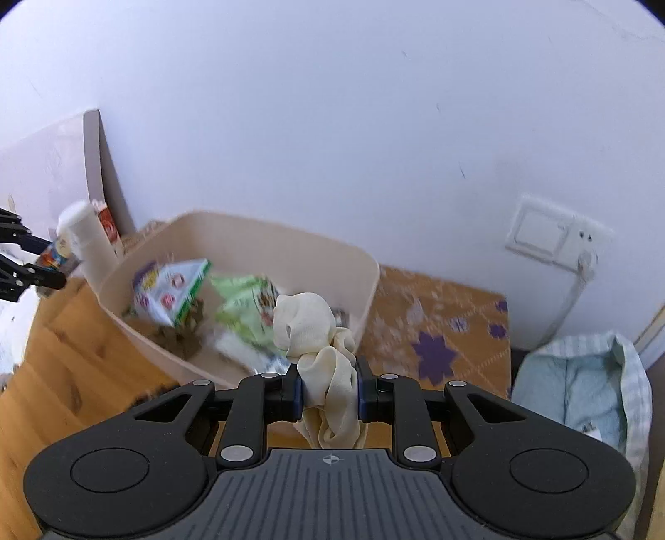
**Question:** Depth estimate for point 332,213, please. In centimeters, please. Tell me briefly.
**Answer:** In camera coordinates, point 332,213 has a depth of 45.3cm.

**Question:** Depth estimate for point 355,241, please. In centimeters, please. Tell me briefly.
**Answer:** In camera coordinates, point 355,241 has a depth of 47.3cm.

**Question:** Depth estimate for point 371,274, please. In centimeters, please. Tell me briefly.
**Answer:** In camera coordinates, point 371,274 has a depth of 31.6cm.

